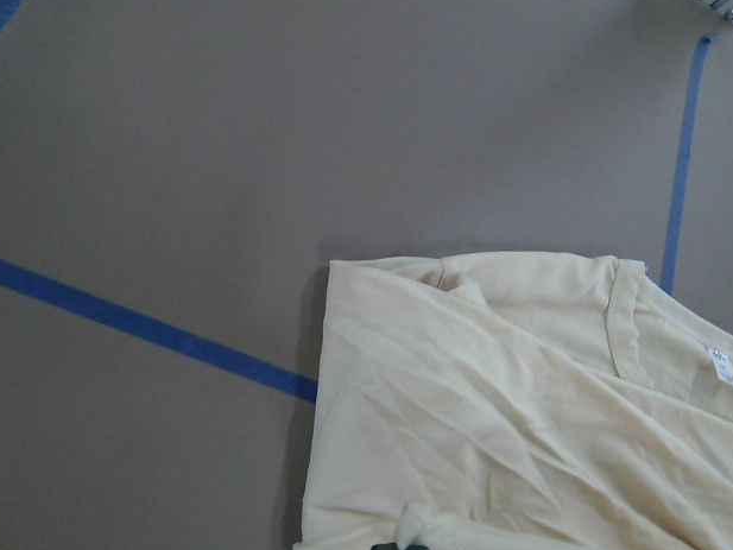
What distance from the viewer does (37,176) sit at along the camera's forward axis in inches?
9.69

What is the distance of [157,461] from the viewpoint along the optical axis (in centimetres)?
23.3

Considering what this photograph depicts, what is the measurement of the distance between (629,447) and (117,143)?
310mm

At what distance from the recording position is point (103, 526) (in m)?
0.221

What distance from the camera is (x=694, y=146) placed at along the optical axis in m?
0.391

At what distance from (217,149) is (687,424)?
30.7 centimetres

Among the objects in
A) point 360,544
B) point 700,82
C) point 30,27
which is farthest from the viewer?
point 700,82

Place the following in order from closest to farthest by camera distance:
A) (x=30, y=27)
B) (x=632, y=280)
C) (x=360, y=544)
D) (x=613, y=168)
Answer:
(x=360, y=544), (x=30, y=27), (x=632, y=280), (x=613, y=168)

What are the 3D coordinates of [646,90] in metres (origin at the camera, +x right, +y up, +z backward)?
(0.196, 0.129, -0.389)

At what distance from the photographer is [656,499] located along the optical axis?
30.1 centimetres

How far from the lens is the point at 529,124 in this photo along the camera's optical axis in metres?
0.347

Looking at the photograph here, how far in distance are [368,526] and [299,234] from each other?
14.2cm

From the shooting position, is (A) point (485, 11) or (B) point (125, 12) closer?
(B) point (125, 12)

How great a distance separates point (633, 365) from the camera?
1.061 ft

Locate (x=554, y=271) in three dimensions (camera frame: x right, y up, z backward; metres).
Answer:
(0.108, 0.002, -0.319)

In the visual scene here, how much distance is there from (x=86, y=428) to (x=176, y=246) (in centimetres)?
8.8

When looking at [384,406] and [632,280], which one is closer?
[384,406]

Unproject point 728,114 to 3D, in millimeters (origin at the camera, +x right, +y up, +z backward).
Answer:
(269, 119, -411)

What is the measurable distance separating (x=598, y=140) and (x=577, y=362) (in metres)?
0.151

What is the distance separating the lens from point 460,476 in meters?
0.269

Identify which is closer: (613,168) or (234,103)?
(234,103)

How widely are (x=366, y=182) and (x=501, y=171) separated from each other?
88 mm

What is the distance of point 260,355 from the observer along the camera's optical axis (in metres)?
0.259
